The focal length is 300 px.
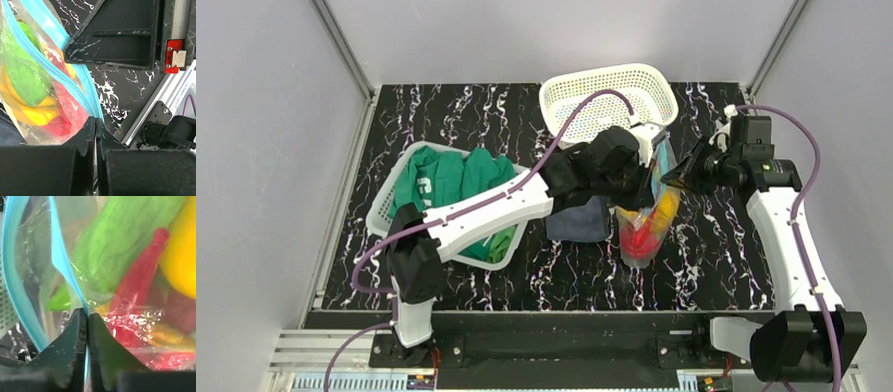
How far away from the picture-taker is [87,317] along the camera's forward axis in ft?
0.451

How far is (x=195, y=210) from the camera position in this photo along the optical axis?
0.203 meters

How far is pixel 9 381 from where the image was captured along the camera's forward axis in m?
0.034

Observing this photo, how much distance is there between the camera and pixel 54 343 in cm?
10.1

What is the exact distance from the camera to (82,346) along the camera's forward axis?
104 millimetres

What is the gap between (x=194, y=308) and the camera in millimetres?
214

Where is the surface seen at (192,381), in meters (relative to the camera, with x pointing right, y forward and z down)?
(0.011, 0.034, 0.010)

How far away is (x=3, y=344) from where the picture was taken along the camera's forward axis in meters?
0.627

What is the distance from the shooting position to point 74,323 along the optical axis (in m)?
0.123

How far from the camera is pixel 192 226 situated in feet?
0.661
